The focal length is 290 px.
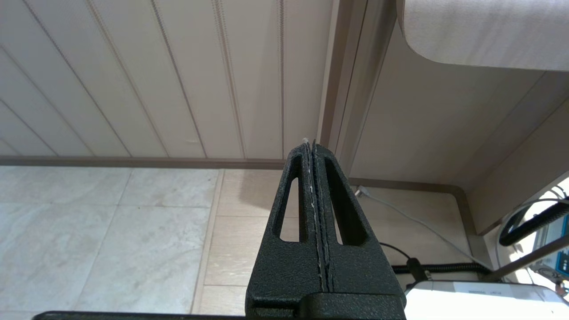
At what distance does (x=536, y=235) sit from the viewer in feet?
2.669

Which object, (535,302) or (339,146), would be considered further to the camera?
(339,146)

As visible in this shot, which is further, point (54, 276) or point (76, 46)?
point (54, 276)

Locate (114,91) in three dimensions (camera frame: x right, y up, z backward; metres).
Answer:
(-0.397, 0.170, -0.673)

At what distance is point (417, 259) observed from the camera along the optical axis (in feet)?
2.590

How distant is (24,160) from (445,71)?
123.2 centimetres

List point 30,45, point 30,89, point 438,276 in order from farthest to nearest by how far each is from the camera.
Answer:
1. point 438,276
2. point 30,89
3. point 30,45

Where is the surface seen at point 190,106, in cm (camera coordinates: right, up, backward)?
(-23.1, 14.3, -71.0)

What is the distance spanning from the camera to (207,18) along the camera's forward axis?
53.4 centimetres

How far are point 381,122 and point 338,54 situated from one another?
0.224m

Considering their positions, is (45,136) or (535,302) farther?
(45,136)

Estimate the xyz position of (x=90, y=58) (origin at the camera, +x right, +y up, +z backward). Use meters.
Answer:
(-0.406, 0.223, -0.604)

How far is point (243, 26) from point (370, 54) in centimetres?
24.4

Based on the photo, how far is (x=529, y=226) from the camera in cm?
73.0

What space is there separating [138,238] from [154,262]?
0.294 ft

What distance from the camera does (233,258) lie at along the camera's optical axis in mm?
781

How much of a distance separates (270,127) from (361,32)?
0.342 m

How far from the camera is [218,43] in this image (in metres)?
0.574

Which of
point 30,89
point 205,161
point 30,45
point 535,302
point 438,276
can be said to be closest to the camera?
point 535,302

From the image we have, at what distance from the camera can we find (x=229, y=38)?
56.5 cm

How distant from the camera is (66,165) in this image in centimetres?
96.3

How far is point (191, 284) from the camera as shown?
2.448 ft

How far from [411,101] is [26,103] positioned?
92.0cm
